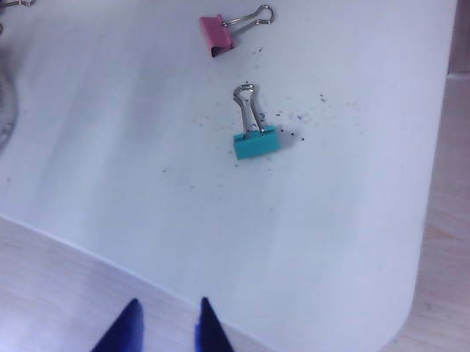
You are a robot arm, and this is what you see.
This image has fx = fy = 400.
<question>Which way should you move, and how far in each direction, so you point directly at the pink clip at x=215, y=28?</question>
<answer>About 8 mm to the right and 13 mm up.</answer>
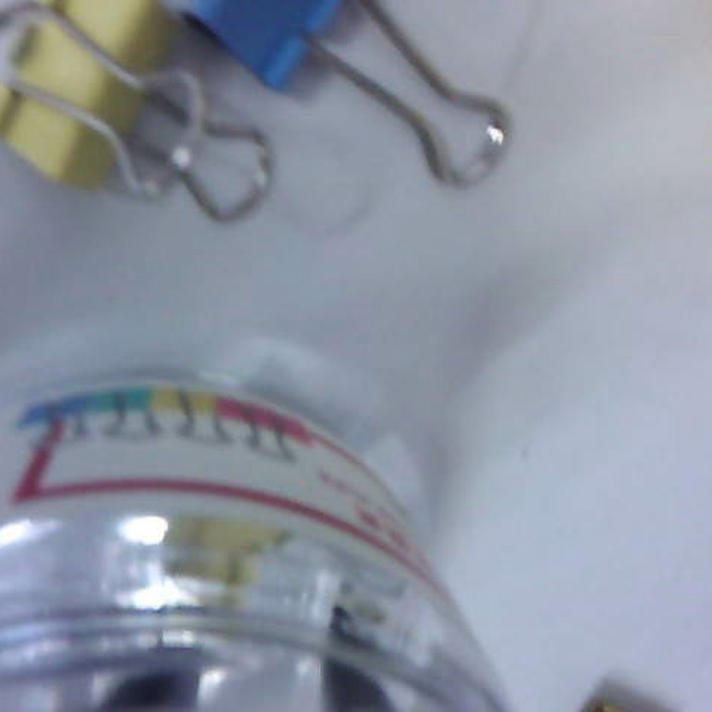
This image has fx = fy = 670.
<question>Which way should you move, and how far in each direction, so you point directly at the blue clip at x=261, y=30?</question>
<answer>About 1 mm to the left and 71 mm up.</answer>
